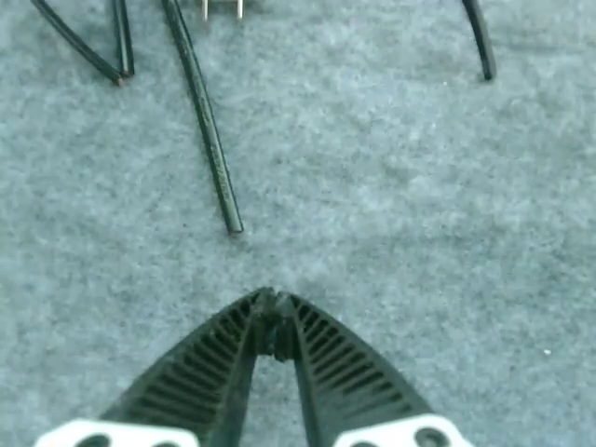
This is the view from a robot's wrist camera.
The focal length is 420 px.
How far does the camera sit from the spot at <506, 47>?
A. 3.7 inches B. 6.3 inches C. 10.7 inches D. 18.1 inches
B
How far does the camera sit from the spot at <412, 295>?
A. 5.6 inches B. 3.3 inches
A
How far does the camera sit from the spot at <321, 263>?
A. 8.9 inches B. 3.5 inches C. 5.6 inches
C
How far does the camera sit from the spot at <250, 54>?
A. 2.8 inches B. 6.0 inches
B
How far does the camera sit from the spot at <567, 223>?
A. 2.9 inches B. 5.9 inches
B
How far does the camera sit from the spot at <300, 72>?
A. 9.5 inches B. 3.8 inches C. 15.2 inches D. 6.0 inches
D
